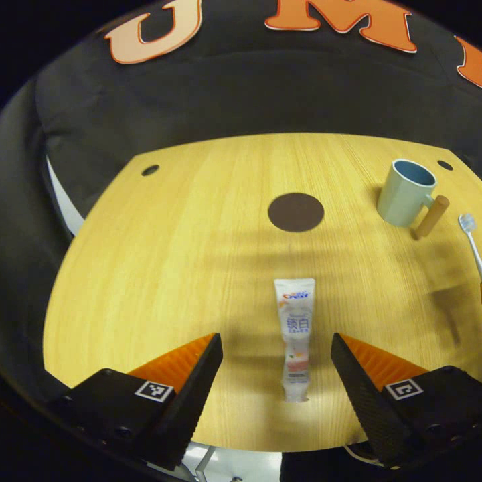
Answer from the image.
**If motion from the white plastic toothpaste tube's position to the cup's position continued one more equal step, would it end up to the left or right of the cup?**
right

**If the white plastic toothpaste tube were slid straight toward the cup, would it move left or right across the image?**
right

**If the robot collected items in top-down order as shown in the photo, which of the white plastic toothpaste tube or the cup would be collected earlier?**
the cup

